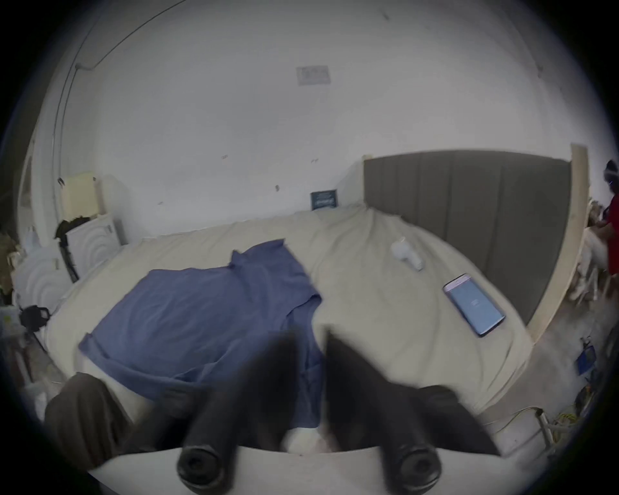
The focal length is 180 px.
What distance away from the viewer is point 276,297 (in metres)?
0.394

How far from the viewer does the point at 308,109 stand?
1008 mm

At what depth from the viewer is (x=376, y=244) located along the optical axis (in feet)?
1.858

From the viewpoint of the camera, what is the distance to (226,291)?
440 millimetres

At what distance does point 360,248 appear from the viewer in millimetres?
557

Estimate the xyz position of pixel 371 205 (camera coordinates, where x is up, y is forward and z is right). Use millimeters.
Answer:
(254, 1035, 368)

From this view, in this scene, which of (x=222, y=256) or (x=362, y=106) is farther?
(x=362, y=106)

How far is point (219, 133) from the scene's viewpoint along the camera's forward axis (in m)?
1.012

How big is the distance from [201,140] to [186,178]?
0.995 ft

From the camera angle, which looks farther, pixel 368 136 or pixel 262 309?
pixel 368 136

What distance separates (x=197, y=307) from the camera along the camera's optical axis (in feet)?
1.251

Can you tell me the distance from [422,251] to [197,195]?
4.612 ft

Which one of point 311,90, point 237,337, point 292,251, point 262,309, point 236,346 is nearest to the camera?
point 236,346

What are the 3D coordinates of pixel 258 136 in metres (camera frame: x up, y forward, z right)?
(0.750, 1.056, -0.345)

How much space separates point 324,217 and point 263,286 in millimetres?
621

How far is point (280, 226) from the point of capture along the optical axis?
91.6 centimetres

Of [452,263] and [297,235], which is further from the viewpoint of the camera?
[297,235]

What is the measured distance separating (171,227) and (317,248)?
1334mm

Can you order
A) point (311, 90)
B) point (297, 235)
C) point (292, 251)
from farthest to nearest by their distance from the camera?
point (311, 90) → point (297, 235) → point (292, 251)

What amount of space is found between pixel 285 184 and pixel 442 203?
0.996 metres

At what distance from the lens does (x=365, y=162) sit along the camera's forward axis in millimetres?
1060

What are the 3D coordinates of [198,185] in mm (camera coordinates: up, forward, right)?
(456, 1136, -810)

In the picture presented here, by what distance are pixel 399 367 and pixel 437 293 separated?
0.197 meters
